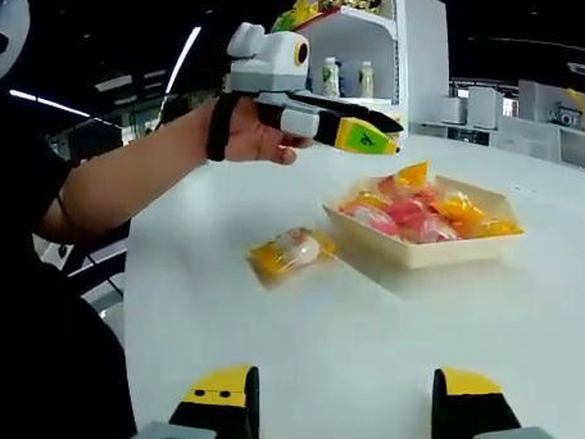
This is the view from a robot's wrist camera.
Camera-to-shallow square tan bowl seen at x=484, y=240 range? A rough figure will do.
7 inches
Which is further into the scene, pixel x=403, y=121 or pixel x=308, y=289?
pixel x=403, y=121
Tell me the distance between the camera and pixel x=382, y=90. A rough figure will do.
40 inches
